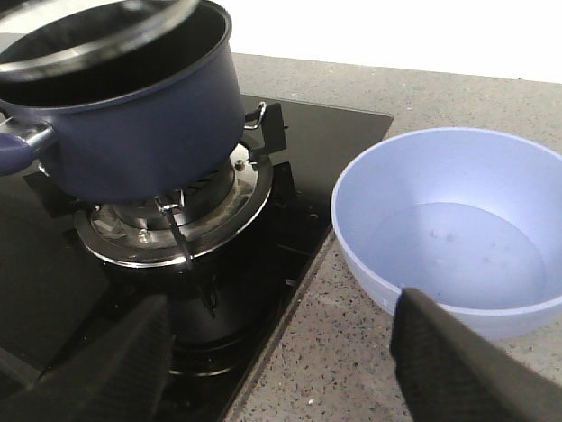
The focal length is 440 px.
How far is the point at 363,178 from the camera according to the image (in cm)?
29.9

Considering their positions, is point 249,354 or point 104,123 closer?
point 104,123

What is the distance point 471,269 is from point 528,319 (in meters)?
0.086

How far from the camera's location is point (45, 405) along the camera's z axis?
6.8 cm

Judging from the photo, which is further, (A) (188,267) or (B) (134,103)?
(A) (188,267)

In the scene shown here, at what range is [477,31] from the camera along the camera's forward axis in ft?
1.491

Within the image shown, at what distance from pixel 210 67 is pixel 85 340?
0.203 metres

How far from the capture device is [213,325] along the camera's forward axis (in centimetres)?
30.1

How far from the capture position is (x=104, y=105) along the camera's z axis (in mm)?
248

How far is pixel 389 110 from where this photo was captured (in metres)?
0.459

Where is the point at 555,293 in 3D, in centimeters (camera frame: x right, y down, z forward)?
(16.0, 4.8, 25.8)

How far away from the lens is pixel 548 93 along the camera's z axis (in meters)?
0.438

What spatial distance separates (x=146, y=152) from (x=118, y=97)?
0.042m

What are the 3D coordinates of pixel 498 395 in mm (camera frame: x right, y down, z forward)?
(33, 28, 68)

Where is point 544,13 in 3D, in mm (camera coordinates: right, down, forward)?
(250, -187, 416)

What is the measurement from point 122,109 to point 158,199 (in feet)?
0.250

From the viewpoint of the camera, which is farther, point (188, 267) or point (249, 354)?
point (188, 267)

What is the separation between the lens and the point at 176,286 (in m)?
0.329

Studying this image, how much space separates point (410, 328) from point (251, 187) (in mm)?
291

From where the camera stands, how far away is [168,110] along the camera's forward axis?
269 millimetres

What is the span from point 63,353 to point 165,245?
9.9cm

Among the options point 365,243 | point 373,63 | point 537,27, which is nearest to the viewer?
point 365,243

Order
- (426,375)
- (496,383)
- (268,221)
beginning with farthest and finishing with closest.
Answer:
(268,221)
(426,375)
(496,383)
